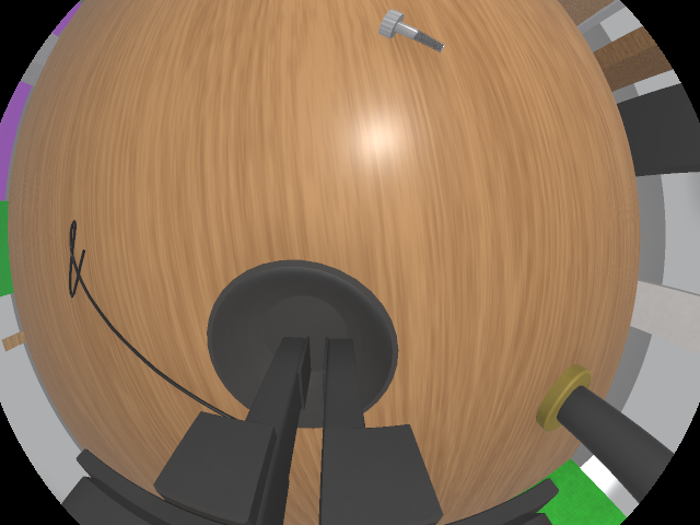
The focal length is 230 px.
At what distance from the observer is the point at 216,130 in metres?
0.118

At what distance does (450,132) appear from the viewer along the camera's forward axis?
12.8 centimetres

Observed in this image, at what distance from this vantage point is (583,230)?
0.145 meters

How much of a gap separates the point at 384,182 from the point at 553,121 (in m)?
0.189

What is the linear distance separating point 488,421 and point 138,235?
341 millimetres

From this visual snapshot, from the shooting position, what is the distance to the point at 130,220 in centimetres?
12.0

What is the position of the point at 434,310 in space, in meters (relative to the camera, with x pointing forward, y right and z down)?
(0.142, 0.054, 0.031)

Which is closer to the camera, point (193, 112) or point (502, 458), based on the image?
point (193, 112)

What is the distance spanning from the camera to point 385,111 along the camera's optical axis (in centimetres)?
12.4

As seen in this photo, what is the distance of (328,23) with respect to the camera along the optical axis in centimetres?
11.1

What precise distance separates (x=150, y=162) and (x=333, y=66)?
146 millimetres

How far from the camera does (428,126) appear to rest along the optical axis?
12.7 centimetres

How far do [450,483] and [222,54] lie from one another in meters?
0.488

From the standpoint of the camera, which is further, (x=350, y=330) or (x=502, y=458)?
(x=502, y=458)

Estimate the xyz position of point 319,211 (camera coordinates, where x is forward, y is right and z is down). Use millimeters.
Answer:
(130, -17, -29)

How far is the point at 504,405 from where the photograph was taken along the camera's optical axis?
0.161 m

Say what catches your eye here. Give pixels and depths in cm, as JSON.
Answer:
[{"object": "bolt", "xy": [397, 26], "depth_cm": 10.1}, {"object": "bowl", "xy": [301, 313], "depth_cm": 13.3}]
